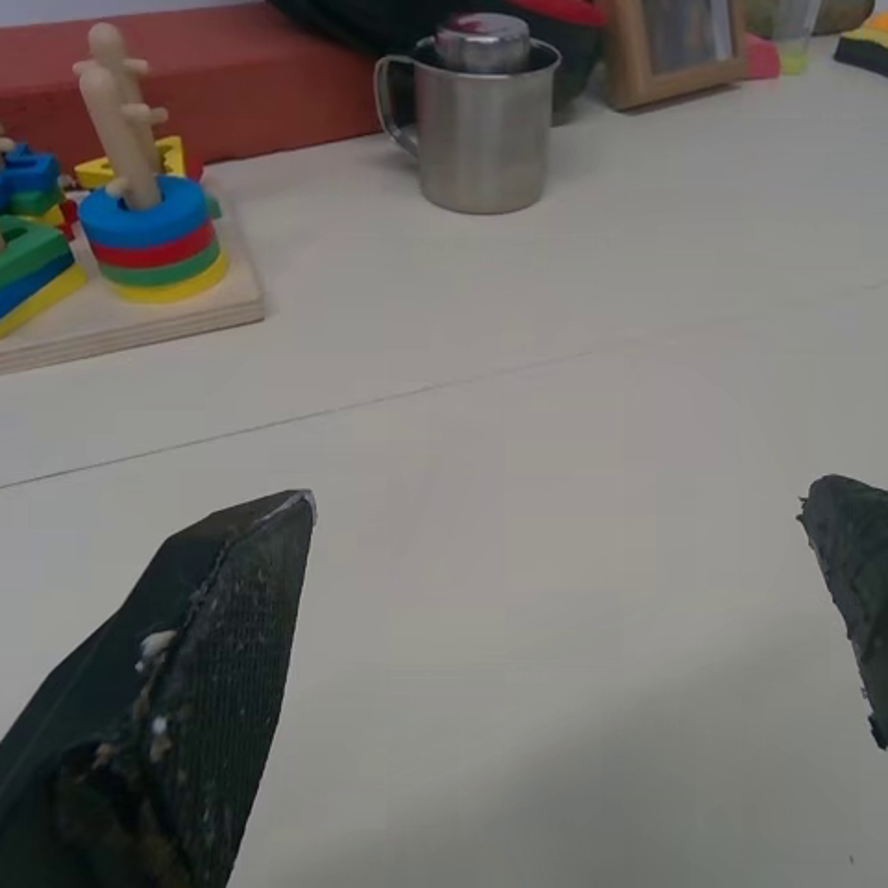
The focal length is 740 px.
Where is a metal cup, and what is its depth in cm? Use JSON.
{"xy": [481, 139], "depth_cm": 35.2}
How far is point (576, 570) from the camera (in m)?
0.214
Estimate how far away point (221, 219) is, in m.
0.347
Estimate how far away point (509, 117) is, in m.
0.342
